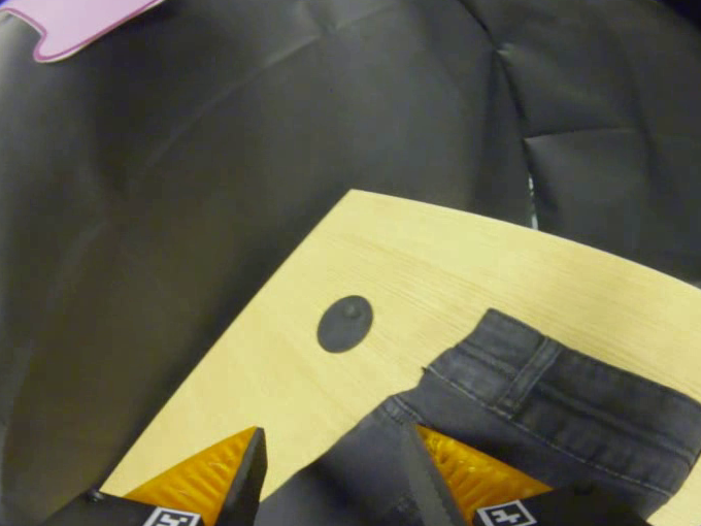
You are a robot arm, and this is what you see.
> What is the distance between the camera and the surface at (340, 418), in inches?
approximately 7.9in
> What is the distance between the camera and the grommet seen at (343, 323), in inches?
approximately 10.3in
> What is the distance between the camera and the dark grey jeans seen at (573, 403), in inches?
approximately 4.6in
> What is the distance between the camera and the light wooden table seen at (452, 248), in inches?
approximately 10.0in
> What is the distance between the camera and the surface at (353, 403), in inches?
approximately 8.0in
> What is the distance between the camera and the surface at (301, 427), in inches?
approximately 8.3in
